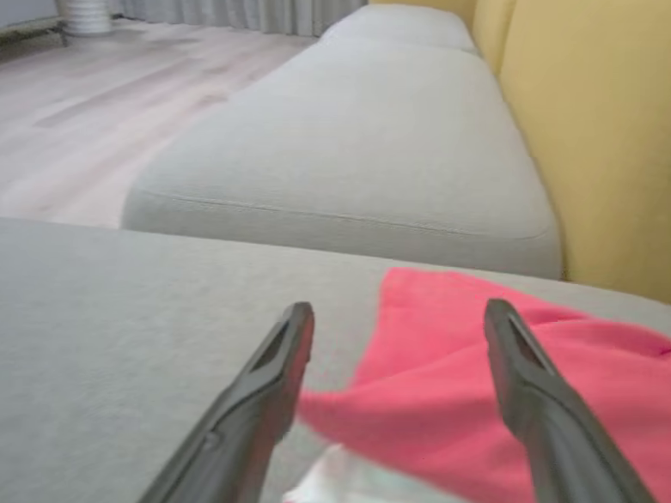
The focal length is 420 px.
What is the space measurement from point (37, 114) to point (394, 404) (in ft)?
6.650

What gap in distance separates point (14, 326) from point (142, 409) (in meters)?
0.112

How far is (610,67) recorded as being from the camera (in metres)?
0.476

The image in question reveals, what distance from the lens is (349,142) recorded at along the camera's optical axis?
0.588m

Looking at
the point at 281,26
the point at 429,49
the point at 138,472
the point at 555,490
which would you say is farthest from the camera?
the point at 281,26

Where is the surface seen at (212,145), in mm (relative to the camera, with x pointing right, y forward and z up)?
(-159, 591, 138)

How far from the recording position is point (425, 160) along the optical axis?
560 mm

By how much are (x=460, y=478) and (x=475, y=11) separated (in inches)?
97.66

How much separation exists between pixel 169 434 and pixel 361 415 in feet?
0.362

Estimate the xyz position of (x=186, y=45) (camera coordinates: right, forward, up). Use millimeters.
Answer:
(-923, 2857, 1290)

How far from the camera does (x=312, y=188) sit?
20.28 inches

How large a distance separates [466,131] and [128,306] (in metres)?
0.557

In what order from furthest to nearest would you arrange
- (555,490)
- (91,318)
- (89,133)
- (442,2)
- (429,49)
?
(442,2) > (89,133) > (429,49) > (91,318) > (555,490)

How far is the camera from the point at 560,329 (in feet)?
0.561

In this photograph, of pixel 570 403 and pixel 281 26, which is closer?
pixel 570 403

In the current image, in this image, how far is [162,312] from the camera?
0.286 metres

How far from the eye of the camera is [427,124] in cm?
66.8

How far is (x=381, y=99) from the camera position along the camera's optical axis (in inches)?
29.44

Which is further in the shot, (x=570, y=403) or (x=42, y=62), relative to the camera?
(x=42, y=62)

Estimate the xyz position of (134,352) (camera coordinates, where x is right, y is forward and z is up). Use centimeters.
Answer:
(-11.5, 25.5, -5.8)

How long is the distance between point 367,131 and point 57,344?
471mm

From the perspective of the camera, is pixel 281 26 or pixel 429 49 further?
pixel 281 26

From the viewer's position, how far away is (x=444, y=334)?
0.633 ft
